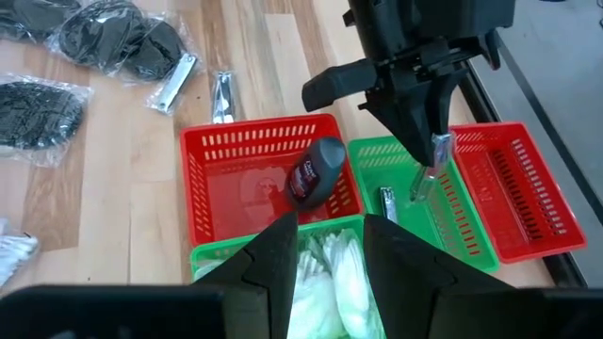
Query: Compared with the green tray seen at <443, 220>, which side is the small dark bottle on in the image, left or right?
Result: left
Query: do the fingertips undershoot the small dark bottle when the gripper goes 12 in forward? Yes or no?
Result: No.
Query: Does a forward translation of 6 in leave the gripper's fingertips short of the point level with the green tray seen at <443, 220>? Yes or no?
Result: Yes.
